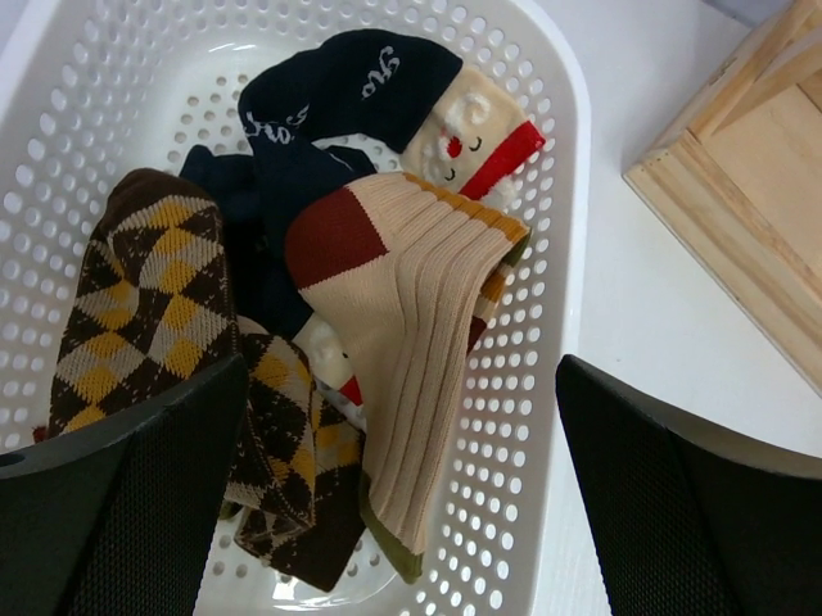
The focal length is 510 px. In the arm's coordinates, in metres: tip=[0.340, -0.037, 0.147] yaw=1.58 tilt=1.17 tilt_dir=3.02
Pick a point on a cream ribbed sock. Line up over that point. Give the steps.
Cream ribbed sock: pixel (411, 347)
Spot straight below the gripper: (336, 405)
Error right in the image ≈ 0.021 m
Error up in the image ≈ 0.019 m
Image right, in the arm's axes = (cos(yaw), sin(yaw)) = (cos(1.58), sin(1.58)) = (-0.009, 1.000)
Image up, in the arm's axes = (-sin(yaw), cos(yaw)) = (-1.000, -0.009)
Move = error right × image right + error up × image up = 0.021 × (-0.009, 1.000) + 0.019 × (-1.000, -0.009) = (-0.019, 0.021) m
Target = tip + move = (0.340, -0.037) + (-0.019, 0.021) = (0.321, -0.016) m
Length of the move = √((-0.019)² + 0.021²) = 0.028 m
Lined up before the move (within 0.02 m)? 0.028 ≥ 0.02, so no
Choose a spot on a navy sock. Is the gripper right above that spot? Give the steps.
Navy sock: pixel (348, 89)
Spot straight below the gripper: (336, 405)
Error right in the image ≈ -0.008 m (as if seen from straight overhead; perspective puts the point's pixel right of the landing spot)
Error up in the image ≈ 0.148 m
Image right, in the arm's axes = (cos(yaw), sin(yaw)) = (cos(1.58), sin(1.58)) = (-0.009, 1.000)
Image up, in the arm's axes = (-sin(yaw), cos(yaw)) = (-1.000, -0.009)
Move = error right × image right + error up × image up = -0.008 × (-0.009, 1.000) + 0.148 × (-1.000, -0.009) = (-0.148, -0.009) m
Target = tip + move = (0.340, -0.037) + (-0.148, -0.009) = (0.192, -0.046) m
Length of the move = √((-0.148)² + (-0.009)²) = 0.148 m
Lined up (within 0.02 m)? 0.148 ≥ 0.02, so no
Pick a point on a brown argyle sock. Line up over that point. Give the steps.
Brown argyle sock: pixel (141, 307)
Spot straight below the gripper: (336, 405)
Error right in the image ≈ -0.084 m
Error up in the image ≈ 0.030 m
Image right, in the arm's axes = (cos(yaw), sin(yaw)) = (cos(1.58), sin(1.58)) = (-0.009, 1.000)
Image up, in the arm's axes = (-sin(yaw), cos(yaw)) = (-1.000, -0.009)
Move = error right × image right + error up × image up = -0.084 × (-0.009, 1.000) + 0.030 × (-1.000, -0.009) = (-0.029, -0.084) m
Target = tip + move = (0.340, -0.037) + (-0.029, -0.084) = (0.311, -0.121) m
Length of the move = √((-0.029)² + (-0.084)²) = 0.089 m
Lined up before the move (within 0.02 m)? 0.089 ≥ 0.02, so no
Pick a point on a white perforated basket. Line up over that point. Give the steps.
White perforated basket: pixel (545, 191)
Spot straight below the gripper: (336, 405)
Error right in the image ≈ 0.096 m
Error up in the image ≈ 0.106 m
Image right, in the arm's axes = (cos(yaw), sin(yaw)) = (cos(1.58), sin(1.58)) = (-0.009, 1.000)
Image up, in the arm's axes = (-sin(yaw), cos(yaw)) = (-1.000, -0.009)
Move = error right × image right + error up × image up = 0.096 × (-0.009, 1.000) + 0.106 × (-1.000, -0.009) = (-0.107, 0.095) m
Target = tip + move = (0.340, -0.037) + (-0.107, 0.095) = (0.233, 0.058) m
Length of the move = √((-0.107)² + 0.095²) = 0.143 m
Lined up before the move (within 0.02 m)? 0.143 ≥ 0.02, so no
